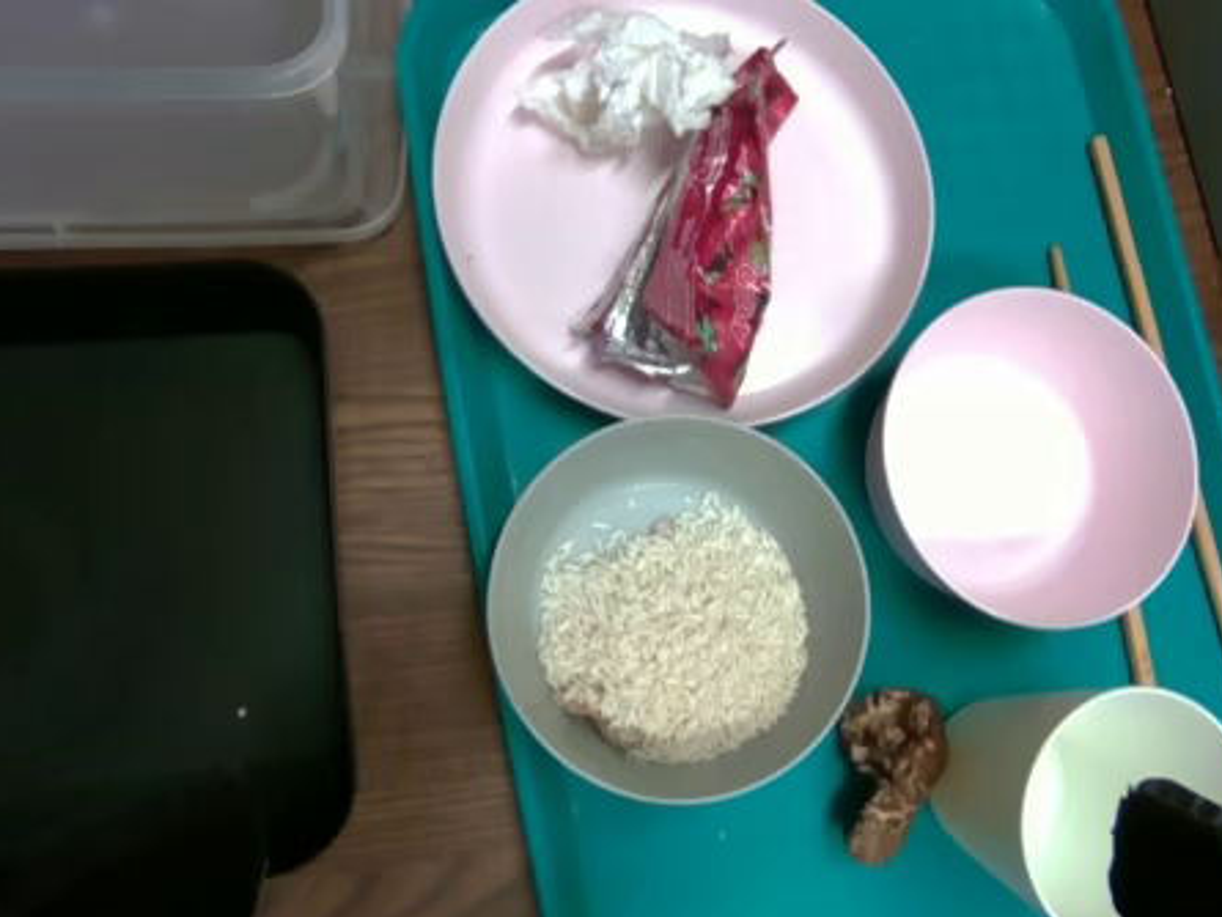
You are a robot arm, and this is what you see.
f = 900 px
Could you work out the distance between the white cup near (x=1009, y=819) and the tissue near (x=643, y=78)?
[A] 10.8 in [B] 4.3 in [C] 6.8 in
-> [A]
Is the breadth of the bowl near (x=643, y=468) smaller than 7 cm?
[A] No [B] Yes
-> [A]
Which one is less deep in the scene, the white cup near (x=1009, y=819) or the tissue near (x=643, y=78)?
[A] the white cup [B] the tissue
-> [A]
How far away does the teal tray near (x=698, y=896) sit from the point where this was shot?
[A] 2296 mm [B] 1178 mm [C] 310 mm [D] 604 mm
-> [C]
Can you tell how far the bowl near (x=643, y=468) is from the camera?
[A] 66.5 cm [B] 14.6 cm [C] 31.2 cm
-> [C]
